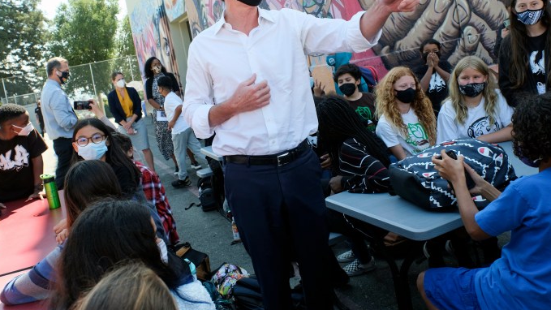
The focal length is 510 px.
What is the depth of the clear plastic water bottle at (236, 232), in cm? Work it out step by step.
Endpoints: (233, 217), (234, 243)
True span ≈ 23.6 cm
Apparent span = √((234 − 233)² + (243 − 217)²) = 26 px
Depth = focal length × true span / apparent span = 510 × 23.6 / 26 = 462.9 cm
